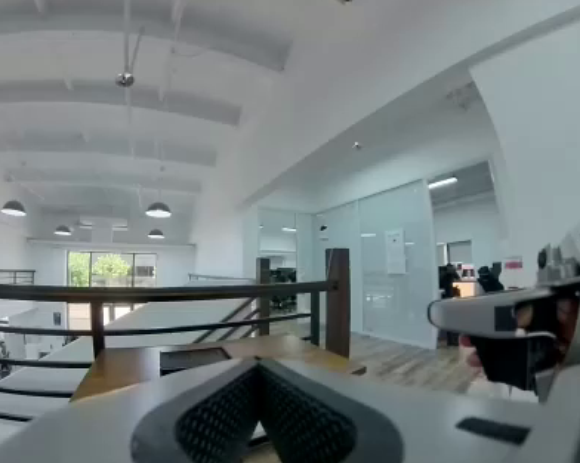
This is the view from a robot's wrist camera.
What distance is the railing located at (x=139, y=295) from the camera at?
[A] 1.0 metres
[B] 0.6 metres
[A] 1.0 metres
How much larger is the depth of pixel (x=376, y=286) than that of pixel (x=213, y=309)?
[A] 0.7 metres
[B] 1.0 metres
[B] 1.0 metres
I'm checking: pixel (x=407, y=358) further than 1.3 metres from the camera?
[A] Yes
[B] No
[A] Yes
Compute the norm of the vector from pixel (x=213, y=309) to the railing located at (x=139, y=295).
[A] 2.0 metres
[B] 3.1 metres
[A] 2.0 metres
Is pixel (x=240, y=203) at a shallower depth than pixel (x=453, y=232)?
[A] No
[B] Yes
[B] Yes
